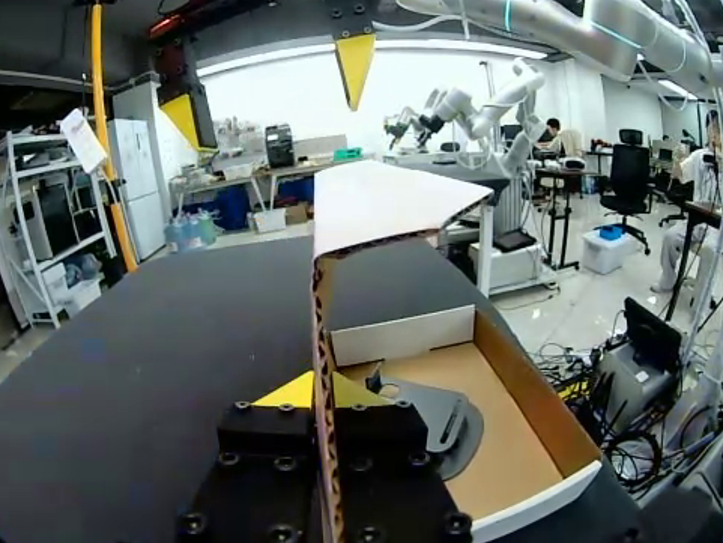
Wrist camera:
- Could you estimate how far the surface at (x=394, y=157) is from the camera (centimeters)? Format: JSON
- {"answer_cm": 401.6}
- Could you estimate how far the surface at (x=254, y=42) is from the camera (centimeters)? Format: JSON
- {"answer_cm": 357.0}
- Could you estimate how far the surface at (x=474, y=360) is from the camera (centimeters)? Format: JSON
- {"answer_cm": 27.0}
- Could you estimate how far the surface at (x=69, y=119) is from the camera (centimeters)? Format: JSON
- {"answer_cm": 62.4}
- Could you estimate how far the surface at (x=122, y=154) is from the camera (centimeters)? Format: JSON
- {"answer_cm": 291.4}
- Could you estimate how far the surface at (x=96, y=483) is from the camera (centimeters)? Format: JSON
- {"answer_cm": 13.7}
